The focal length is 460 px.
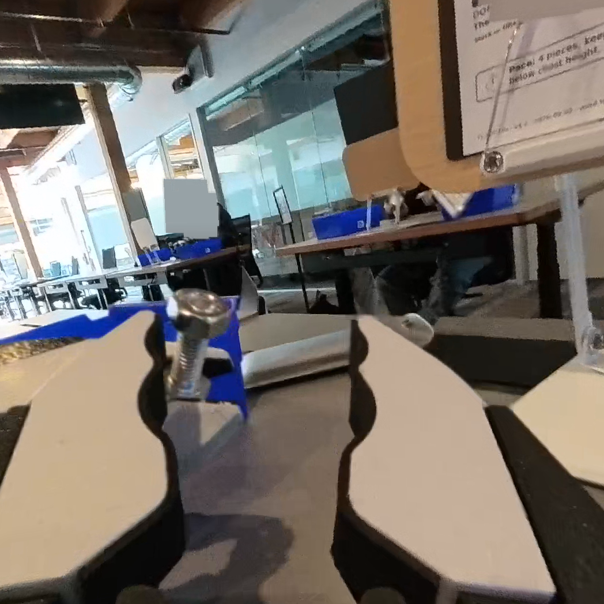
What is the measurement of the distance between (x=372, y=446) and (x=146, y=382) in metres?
0.047

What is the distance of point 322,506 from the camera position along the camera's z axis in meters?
0.244

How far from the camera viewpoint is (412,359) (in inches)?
4.16

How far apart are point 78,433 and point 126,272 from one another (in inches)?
153.19

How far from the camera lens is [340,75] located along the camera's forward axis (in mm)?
4725

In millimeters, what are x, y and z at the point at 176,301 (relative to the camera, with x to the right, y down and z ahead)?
(-38, 1, 136)

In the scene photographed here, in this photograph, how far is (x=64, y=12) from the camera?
4.874m

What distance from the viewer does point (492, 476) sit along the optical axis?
0.249ft

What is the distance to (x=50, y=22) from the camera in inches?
187.69

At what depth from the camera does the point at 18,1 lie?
179.15 inches

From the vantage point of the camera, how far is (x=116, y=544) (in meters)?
0.059

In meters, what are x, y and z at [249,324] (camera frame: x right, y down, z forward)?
(-0.088, 0.043, 0.736)

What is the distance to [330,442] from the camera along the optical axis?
1.033 feet

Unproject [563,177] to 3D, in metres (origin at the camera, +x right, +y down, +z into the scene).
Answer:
(0.158, -0.073, 0.312)
